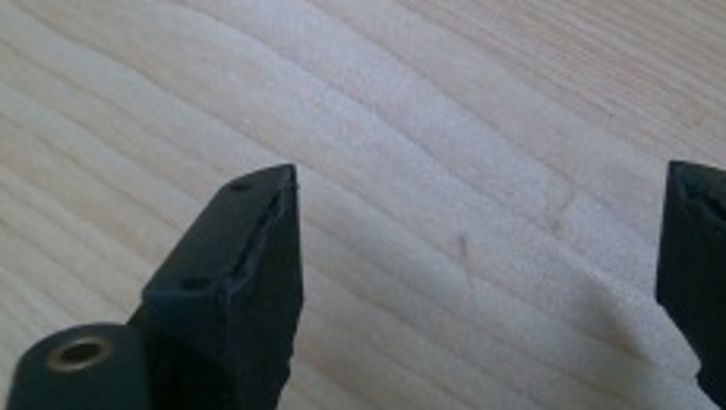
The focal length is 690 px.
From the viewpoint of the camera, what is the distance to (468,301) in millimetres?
117

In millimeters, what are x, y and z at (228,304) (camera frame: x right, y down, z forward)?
(-13, 9, 68)

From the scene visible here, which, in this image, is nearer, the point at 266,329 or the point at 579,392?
the point at 266,329

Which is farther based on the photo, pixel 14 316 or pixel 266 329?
pixel 14 316

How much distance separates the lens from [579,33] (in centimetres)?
13.8

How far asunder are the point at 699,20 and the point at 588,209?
0.171ft

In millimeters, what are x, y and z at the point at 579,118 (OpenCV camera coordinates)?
(42, -17, 129)

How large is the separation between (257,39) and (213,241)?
0.075 m

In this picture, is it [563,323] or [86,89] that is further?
[86,89]

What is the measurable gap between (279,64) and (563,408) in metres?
0.083

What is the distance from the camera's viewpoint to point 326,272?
0.121m

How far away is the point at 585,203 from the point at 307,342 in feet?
0.180

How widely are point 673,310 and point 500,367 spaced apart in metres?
0.030

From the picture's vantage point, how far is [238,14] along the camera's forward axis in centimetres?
14.5

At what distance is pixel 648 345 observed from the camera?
112 mm

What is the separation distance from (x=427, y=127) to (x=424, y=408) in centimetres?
5.1

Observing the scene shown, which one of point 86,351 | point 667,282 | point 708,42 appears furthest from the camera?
point 708,42

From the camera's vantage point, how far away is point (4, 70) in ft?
0.467

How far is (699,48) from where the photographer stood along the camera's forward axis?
134 mm

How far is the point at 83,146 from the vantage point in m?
0.134

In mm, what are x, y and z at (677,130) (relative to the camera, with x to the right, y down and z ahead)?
(61, -14, 127)

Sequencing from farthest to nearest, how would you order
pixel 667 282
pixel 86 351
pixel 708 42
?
pixel 708 42
pixel 667 282
pixel 86 351

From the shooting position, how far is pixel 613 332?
0.371 ft
